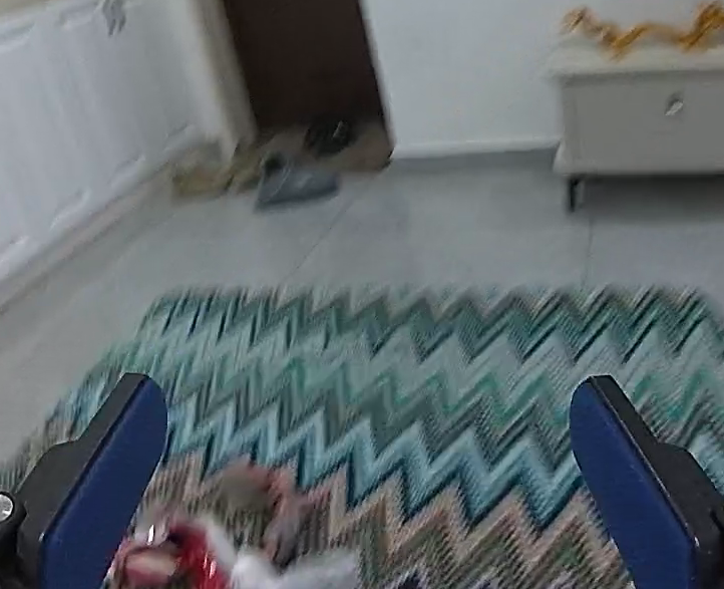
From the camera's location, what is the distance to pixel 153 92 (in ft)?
8.37

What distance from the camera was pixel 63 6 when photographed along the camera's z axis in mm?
2025

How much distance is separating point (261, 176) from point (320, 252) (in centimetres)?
70.2

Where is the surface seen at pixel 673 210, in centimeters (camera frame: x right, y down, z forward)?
(85.4, -21.2, 153.2)

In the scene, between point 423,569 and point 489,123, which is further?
point 489,123

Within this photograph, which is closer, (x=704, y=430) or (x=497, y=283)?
(x=704, y=430)

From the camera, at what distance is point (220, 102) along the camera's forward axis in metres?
2.76

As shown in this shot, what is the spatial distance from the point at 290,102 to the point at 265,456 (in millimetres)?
2623

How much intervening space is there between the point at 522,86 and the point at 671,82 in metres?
0.54

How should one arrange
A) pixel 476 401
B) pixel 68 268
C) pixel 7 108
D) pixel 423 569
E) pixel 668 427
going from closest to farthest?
pixel 423 569, pixel 668 427, pixel 476 401, pixel 7 108, pixel 68 268

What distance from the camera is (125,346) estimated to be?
64.6 cm

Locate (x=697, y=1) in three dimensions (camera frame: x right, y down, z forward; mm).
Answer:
(947, -793, 1401)

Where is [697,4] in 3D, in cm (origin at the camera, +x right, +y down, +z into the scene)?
(94.8, -78.6, 140.6)

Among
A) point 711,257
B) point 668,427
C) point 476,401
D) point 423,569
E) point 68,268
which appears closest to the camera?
point 423,569

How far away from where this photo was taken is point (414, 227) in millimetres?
1804

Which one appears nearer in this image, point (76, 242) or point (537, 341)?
point (537, 341)

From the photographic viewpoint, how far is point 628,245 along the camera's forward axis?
1457 millimetres

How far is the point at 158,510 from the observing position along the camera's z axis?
1.422ft

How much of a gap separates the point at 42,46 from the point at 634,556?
8.028 feet

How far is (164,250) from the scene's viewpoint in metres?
2.06

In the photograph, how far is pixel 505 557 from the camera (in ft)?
1.12

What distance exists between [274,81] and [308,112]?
9.05 inches

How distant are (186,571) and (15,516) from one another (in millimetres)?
331
